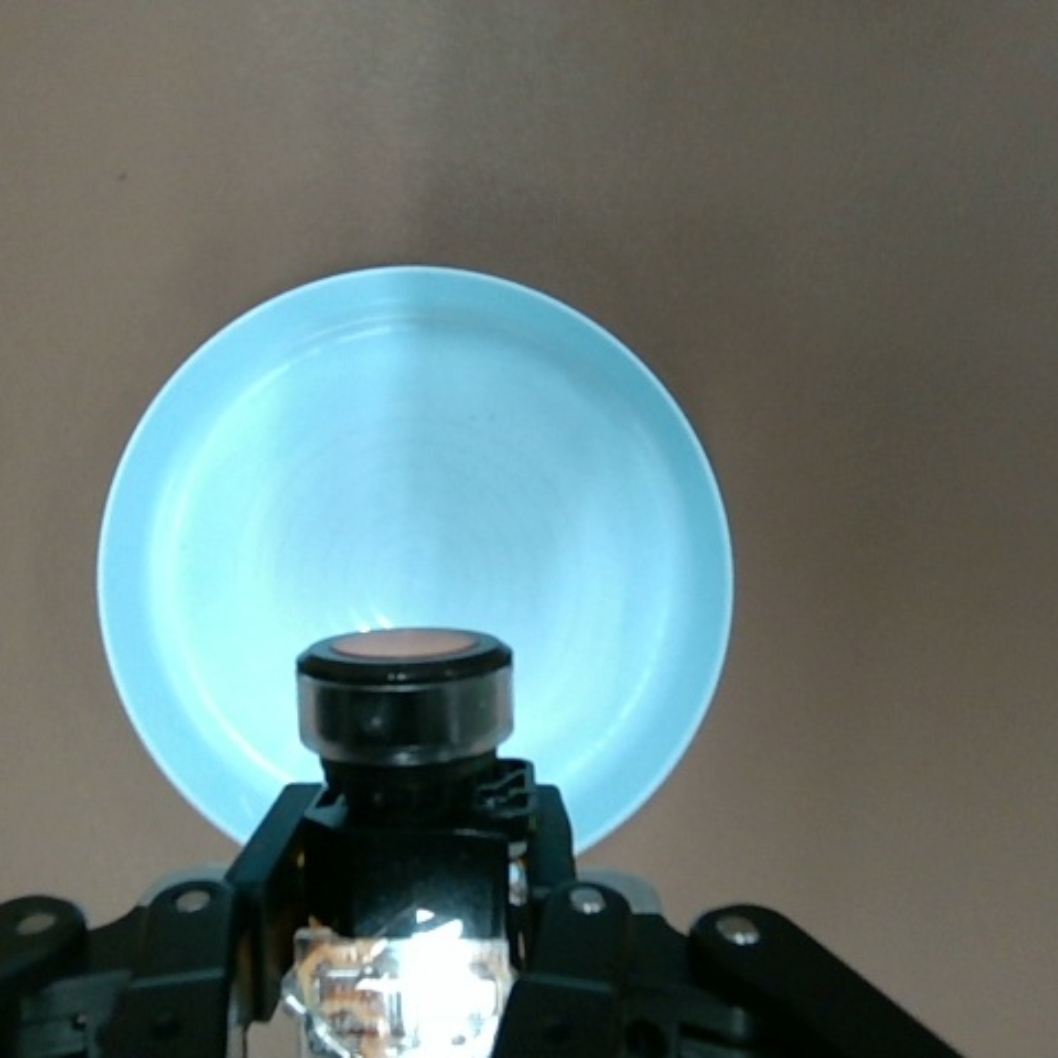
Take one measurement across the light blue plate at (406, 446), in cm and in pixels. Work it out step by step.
Real span ≈ 18.5 cm
Edge pixels: (100, 549), (730, 562)
Apparent span = sqrt((730 - 100)^2 + (562 - 549)^2) = 630 px
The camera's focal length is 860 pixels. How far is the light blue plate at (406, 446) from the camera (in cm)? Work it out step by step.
Depth = focal length * real span / apparent span = 860 * 18.5 / 630 = 25.3 cm
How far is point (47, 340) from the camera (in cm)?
26.0
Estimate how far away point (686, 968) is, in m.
0.109
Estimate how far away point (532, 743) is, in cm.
26.8
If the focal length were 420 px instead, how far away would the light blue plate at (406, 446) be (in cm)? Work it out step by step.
Depth = focal length * real span / apparent span = 420 * 18.5 / 630 = 12.3 cm
